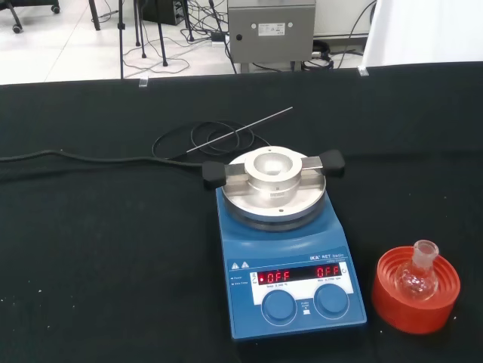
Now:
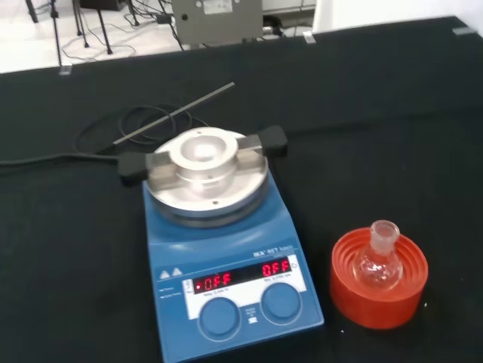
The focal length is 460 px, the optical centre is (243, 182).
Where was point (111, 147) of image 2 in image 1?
[183, 155]
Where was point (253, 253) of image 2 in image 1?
[310, 257]
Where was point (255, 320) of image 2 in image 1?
[308, 312]
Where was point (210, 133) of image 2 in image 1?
[278, 151]
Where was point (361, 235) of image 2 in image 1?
[404, 252]
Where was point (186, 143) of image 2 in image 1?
[259, 158]
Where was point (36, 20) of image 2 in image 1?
[98, 28]
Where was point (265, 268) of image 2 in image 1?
[319, 271]
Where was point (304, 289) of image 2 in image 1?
[351, 291]
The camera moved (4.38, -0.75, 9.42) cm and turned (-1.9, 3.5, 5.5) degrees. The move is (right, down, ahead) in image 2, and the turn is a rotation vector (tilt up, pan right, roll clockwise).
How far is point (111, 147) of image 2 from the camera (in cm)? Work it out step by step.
Match in image 1: (183, 155)
Lens distortion: small
Corrected for the turn = (183, 155) rotated by (1.9, -3.5, -5.5) degrees = (151, 147)
Parallax in x = 151 - 111 = 40 px
Pixels from centre = 151 - 243 = -92 px
Depth = (focal length * move right - pixels from centre * move ahead) / parallax = (460 * 4.38 - (-92) * 9.42) / 40 = (2014.8 - (-866.64)) / 40 = 2881.44 / 40 = 72.0 cm
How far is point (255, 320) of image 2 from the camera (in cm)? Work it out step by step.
Match in image 1: (308, 312)
Lens distortion: small
Corrected for the turn = (308, 312) rotated by (1.9, -3.5, -5.5) degrees = (290, 289)
Parallax in x = 290 - 255 = 35 px
Pixels from centre = 290 - 243 = 47 px
Depth = (focal length * move right - pixels from centre * move ahead) / parallax = (460 * 4.38 - 47 * 9.42) / 35 = (2014.8 - 442.74) / 35 = 1572.06 / 35 = 44.9 cm
